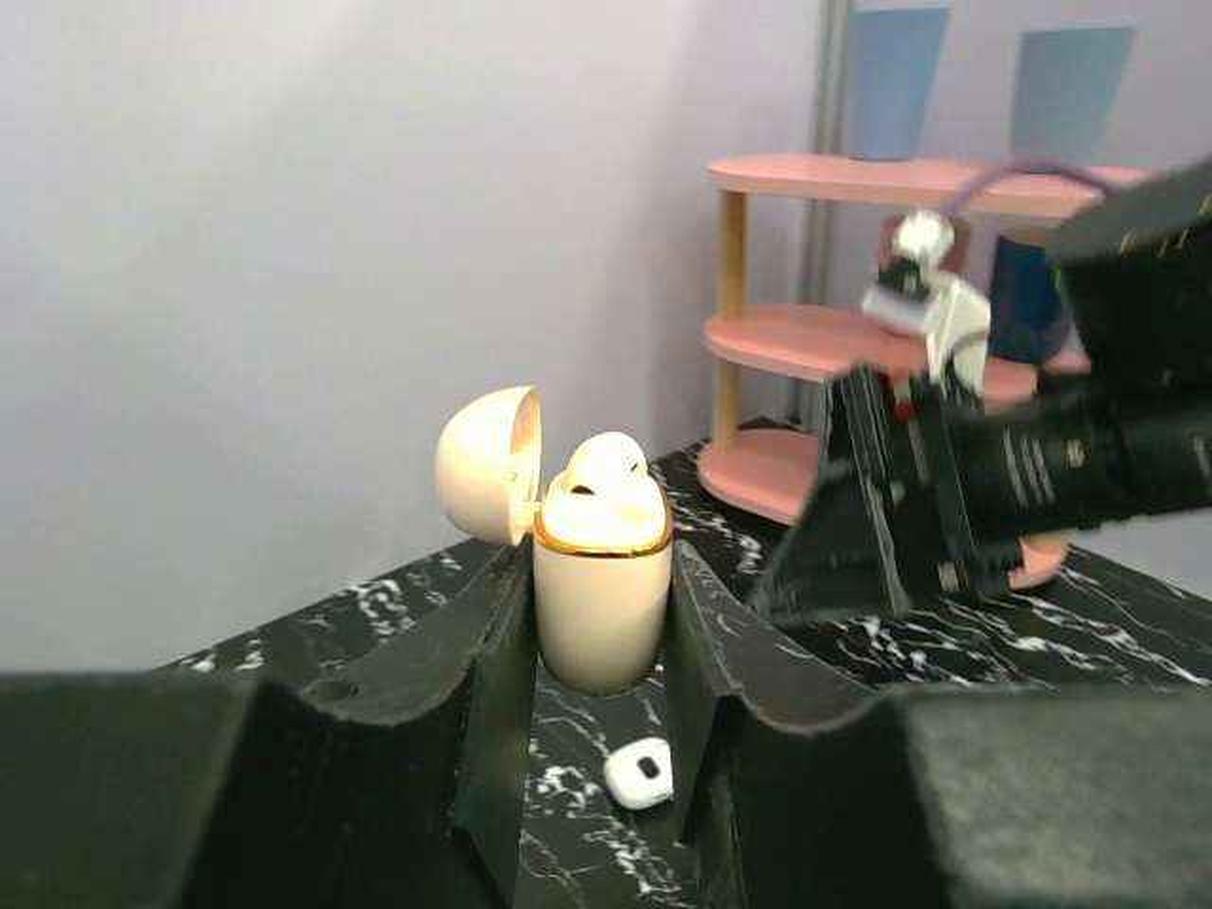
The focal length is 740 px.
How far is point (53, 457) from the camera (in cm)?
54.1
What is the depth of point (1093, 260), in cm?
23.3
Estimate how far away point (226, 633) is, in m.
0.681
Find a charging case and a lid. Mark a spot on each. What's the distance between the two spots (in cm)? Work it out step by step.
Charging case: pixel (603, 569), depth ≈ 10.9 cm
Lid: pixel (489, 445), depth ≈ 11.3 cm
Difference in the image plane ≈ 2.5 cm
Depth difference = 11.3 - 10.9 = 0.4 cm
Straight-line distance = √(difference in the image plane² + depth difference²) = √(2.5² + 0.4²) = 2.5 cm
